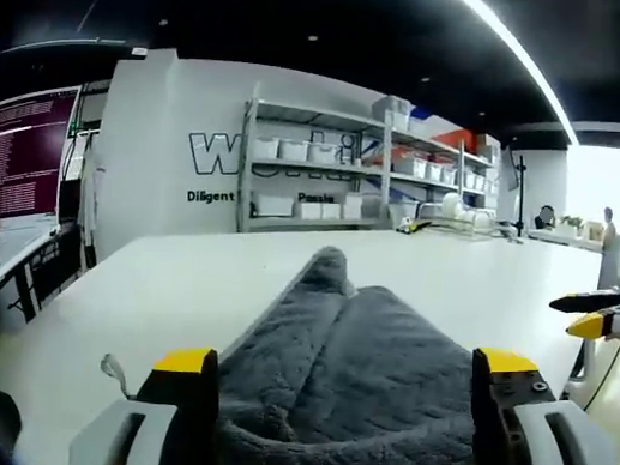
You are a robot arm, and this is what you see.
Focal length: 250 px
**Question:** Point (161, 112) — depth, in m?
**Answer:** 2.176 m

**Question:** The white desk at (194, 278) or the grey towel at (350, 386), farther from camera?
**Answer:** The white desk

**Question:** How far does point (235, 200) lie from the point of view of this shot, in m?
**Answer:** 2.736 m

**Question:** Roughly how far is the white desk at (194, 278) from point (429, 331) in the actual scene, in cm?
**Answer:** 46.4 cm

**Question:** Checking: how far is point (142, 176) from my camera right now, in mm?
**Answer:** 2194 mm

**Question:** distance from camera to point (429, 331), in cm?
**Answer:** 27.6 cm

